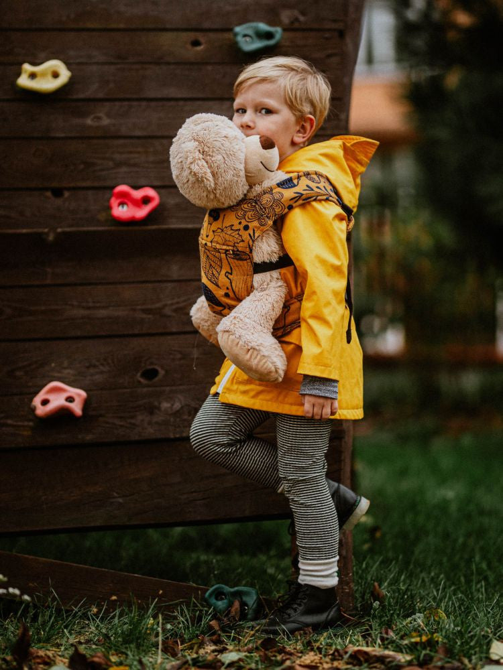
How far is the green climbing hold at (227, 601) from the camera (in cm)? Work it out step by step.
Endpoints: (204, 597), (259, 605)
Actual size ~ 19.1 cm
Size in the image = sqrt((259 - 204)**2 + (605 - 597)**2) = 56 px
Focal length ~ 760 px
Distance = focal length * actual size / size in the image = 760 * 19.1 / 56 = 259.2 cm
